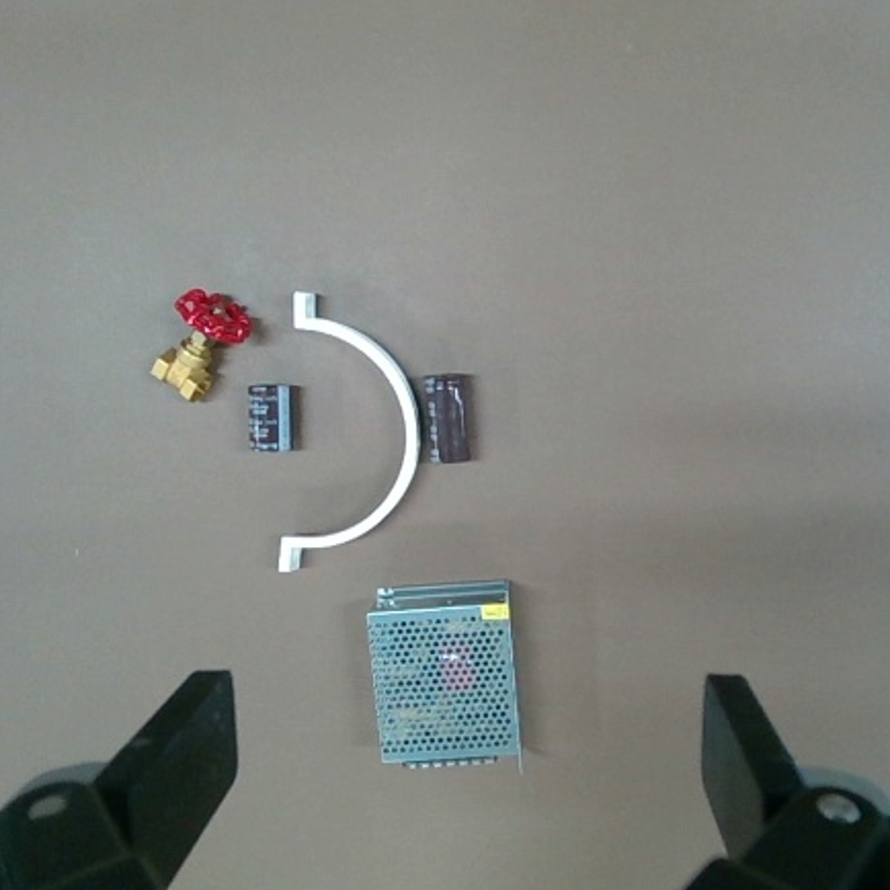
To point the jaws dead-on at the red valve handle at pixel <218, 316>, how much should they move horizontally and vertically in the end effector's frame? [cm]
Answer: left by 19.3 / up by 9.7
Which horizontal and vertical shift centers the end effector on the white curved clip at pixel <304, 300>? [cm]
Answer: left by 14.0 / up by 10.9
Please say if the metal power supply at pixel <441, 638> is on the left or right of the tool.
Answer: left
Before grasping the dark brown electrolytic capacitor at pixel <446, 388>, should you move the gripper right? Write 1 for yes and 0 for no.
Answer: 0
Vertical offset of the dark brown electrolytic capacitor at pixel <446, 388> w.r.t. gripper axis, end-effector frame. [cm]
Answer: up by 4.7
